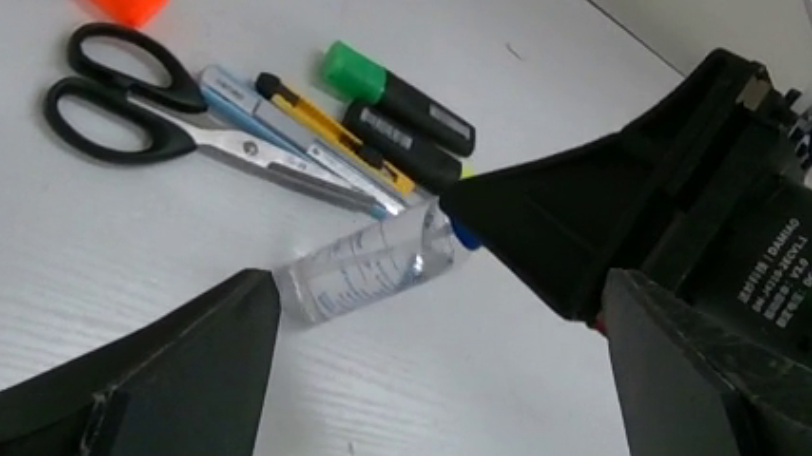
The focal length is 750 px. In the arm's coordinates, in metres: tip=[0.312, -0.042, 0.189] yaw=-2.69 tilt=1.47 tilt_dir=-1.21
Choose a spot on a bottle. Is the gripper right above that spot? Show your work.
Bottle: pixel (352, 272)
Going straight down, the gripper lands at: (118, 448)
Error right in the image ≈ 0.064 m
Error up in the image ≈ 0.074 m
Image right, in the arm's axes = (cos(yaw), sin(yaw)) = (cos(-2.69), sin(-2.69)) = (-0.900, -0.436)
Image up, in the arm's axes = (-sin(yaw), cos(yaw)) = (0.436, -0.900)
Move = error right · image right + error up · image up = 0.064 · (-0.900, -0.436) + 0.074 · (0.436, -0.900) = (-0.025, -0.095) m
Target = tip + move = (0.312, -0.042) + (-0.025, -0.095) = (0.287, -0.137) m
Distance to move = √((-0.025)² + (-0.095)²) = 0.098 m
Lined up (within 0.02 m)? 0.098 ≥ 0.02, so no
